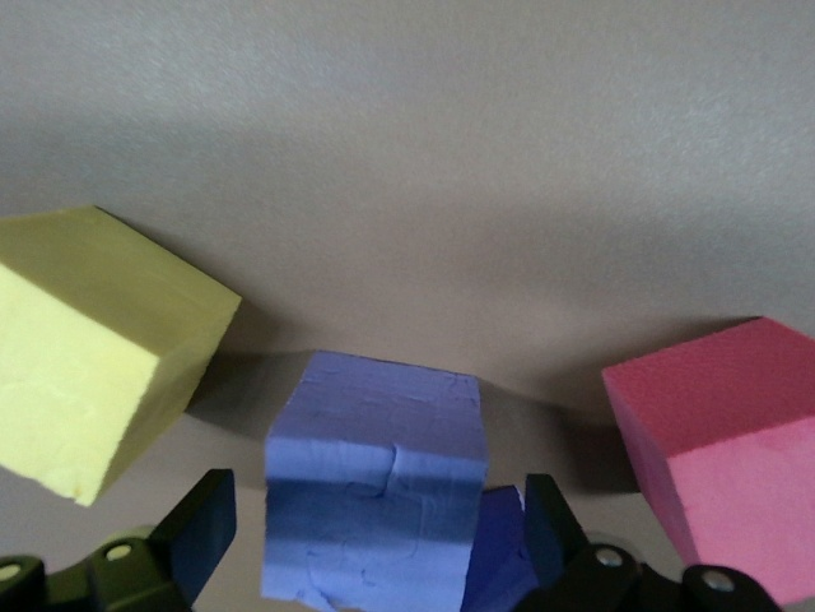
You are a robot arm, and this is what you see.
Determine the vertical component, in the gripper camera image, of the pink block located at (715, 411)'s offset from the gripper's pointing line. Use mm. Return JSON. Use signs: + is up.
=> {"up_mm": 35}
What distance lies between the purple block located at (377, 445) and the tips of the gripper? Use mm. Return JSON.
=> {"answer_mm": 41}
Which side of the fingers is the pink block located at (715, 411) on, and how far over? Use mm. Return JSON. Positive means right.
=> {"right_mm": 98}
Required end-effector translation to the yellow cube located at (115, 325)? Use mm. Return JSON. Positive means right and up and forward.
=> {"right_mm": -69, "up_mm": 61, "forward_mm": -28}
